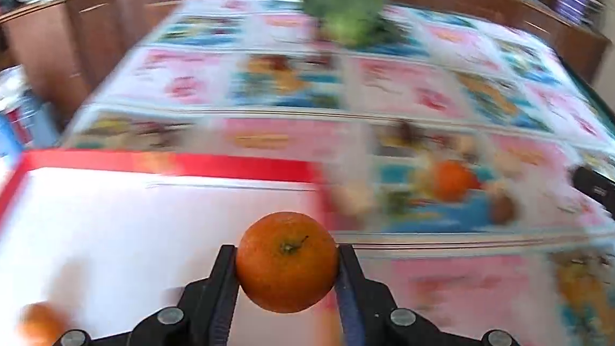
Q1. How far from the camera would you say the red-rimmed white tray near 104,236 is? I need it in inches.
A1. 8.4 inches

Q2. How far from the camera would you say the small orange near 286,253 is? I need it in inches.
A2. 4.0 inches

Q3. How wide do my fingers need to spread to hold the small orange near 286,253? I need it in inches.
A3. 1.3 inches

